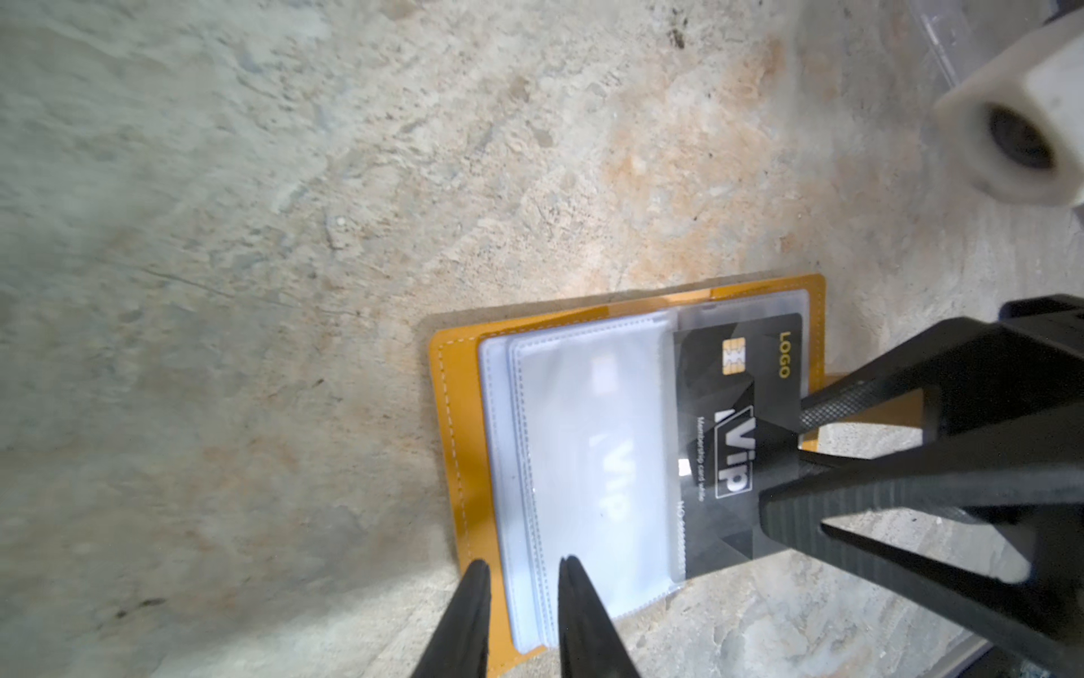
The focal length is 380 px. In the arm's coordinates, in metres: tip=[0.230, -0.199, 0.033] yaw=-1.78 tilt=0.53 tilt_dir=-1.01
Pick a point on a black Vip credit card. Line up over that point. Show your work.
Black Vip credit card: at (739, 363)
Spot straight below the gripper: (501, 531)
Offset right in the image ≈ 0.083 m
Offset up in the image ≈ 0.043 m
Image right, in the arm's axes = (cos(yaw), sin(yaw)) = (cos(-1.78), sin(-1.78)) = (-0.208, -0.978)
Image up, in the arm's axes = (-sin(yaw), cos(yaw)) = (0.978, -0.208)
Move = offset right × image right + offset up × image up = 0.083 × (-0.208, -0.978) + 0.043 × (0.978, -0.208) = (0.025, -0.090) m
Goal = tip + move = (0.230, -0.199) + (0.025, -0.090) = (0.255, -0.289) m
Length of the move = √(0.025² + (-0.090)²) = 0.093 m
Already lined up (within 0.02 m)? 0.093 ≥ 0.02, so no
